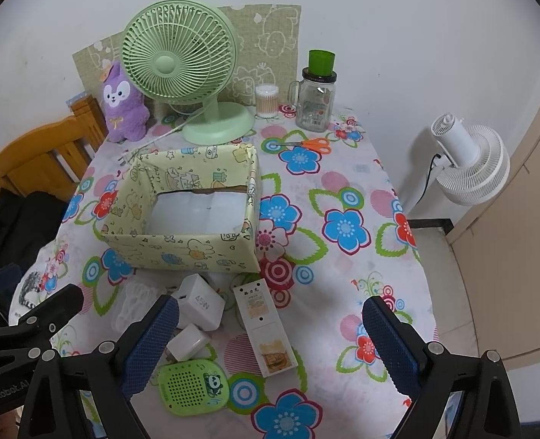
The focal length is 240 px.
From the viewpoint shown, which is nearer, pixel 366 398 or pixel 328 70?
pixel 366 398

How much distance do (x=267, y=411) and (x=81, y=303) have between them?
240mm

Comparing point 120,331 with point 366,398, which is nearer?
point 366,398

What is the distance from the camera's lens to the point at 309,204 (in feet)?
1.27

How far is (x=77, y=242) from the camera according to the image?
1.134ft

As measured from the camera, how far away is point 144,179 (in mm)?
340

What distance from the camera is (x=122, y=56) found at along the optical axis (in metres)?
0.28

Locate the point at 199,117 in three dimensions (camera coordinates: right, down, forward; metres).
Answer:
(-0.167, -0.246, 0.509)

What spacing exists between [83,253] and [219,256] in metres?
0.30

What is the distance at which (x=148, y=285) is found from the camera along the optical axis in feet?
1.01

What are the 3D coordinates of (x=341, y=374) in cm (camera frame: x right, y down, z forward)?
(9.1, 19.4, 23.9)

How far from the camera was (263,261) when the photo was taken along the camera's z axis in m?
0.33

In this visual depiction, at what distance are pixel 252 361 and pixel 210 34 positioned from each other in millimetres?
455

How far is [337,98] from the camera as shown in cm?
58.1

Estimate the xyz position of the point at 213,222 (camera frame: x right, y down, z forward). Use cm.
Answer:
(-8.9, 0.4, 36.2)

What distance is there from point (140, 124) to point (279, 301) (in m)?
0.53

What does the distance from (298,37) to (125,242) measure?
1.824ft

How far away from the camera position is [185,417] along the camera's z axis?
0.666 ft

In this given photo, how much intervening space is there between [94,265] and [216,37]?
0.42 metres

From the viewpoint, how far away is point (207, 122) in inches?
19.62

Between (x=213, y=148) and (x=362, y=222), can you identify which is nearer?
(x=213, y=148)

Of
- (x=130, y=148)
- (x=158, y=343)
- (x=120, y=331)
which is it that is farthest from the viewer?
(x=130, y=148)

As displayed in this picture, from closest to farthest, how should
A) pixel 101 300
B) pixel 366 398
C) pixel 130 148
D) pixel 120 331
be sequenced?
pixel 366 398 < pixel 120 331 < pixel 101 300 < pixel 130 148
